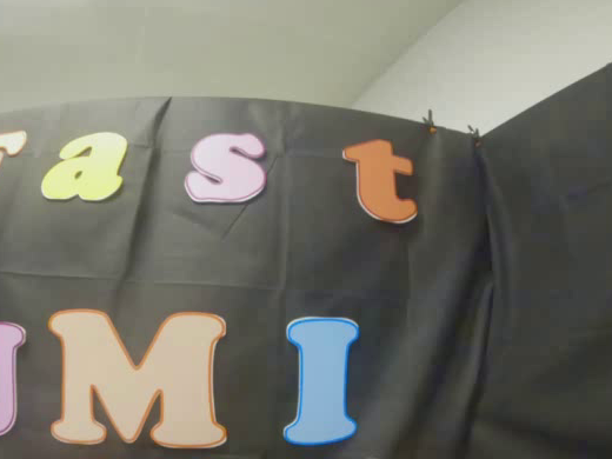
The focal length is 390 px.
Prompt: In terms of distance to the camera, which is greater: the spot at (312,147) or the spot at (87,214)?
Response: The spot at (312,147).

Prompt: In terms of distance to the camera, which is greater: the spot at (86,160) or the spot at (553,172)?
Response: The spot at (86,160).

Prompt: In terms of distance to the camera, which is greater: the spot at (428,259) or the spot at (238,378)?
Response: The spot at (428,259).

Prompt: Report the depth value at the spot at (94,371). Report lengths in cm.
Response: Around 63.5 centimetres.

